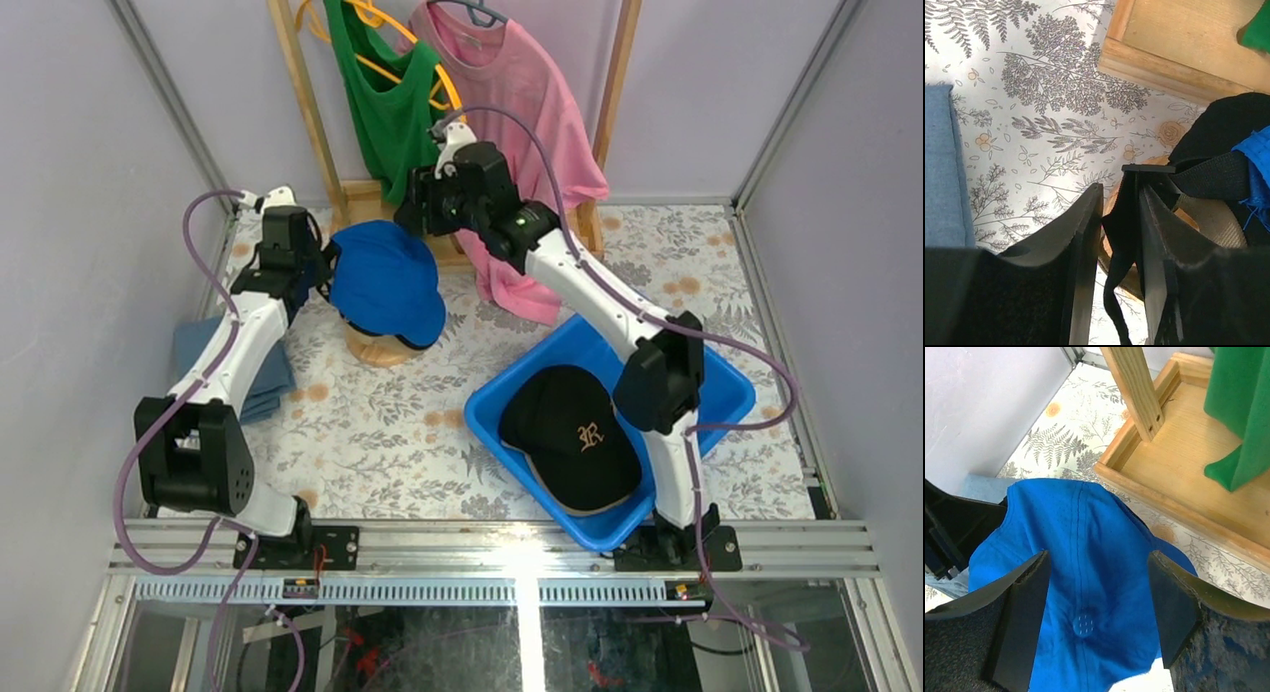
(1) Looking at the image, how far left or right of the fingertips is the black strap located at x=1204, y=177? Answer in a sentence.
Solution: My estimate is 3.2 cm to the right.
